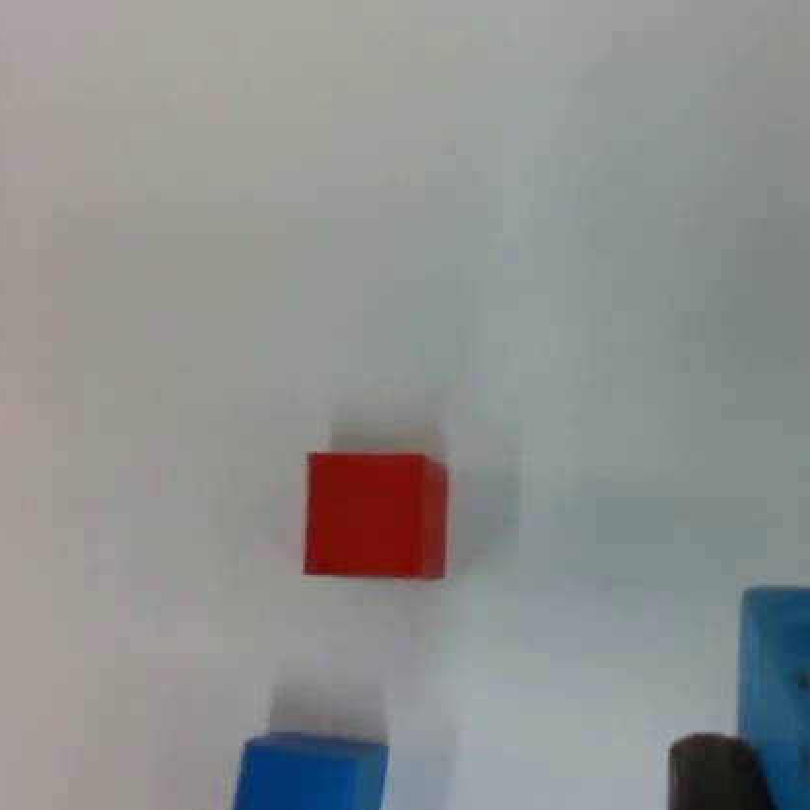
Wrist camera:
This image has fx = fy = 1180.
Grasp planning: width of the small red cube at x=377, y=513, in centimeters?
roughly 3.6 cm
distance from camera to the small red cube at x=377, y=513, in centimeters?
roughly 29.4 cm
